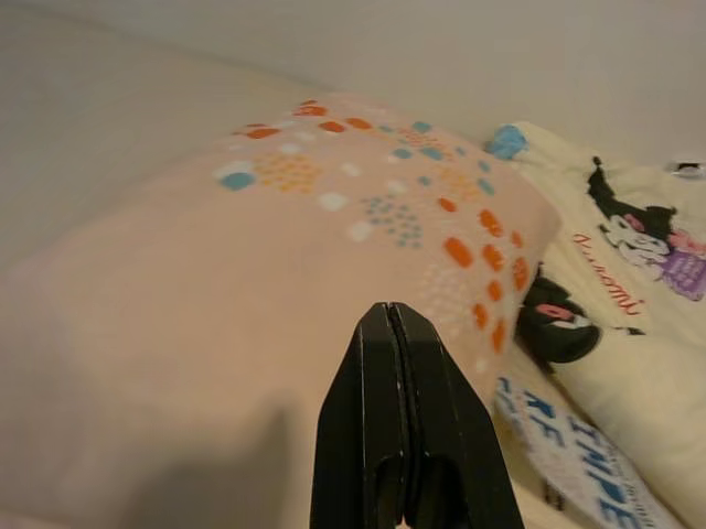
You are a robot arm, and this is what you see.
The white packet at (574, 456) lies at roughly 44.6 centimetres from the camera.
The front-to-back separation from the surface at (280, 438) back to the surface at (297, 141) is 18.4 centimetres.
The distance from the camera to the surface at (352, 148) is 45.2 centimetres.
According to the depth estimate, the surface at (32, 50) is 83.0 centimetres from the camera.
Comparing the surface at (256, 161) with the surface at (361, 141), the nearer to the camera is the surface at (256, 161).
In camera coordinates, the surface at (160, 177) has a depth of 36.7 centimetres.
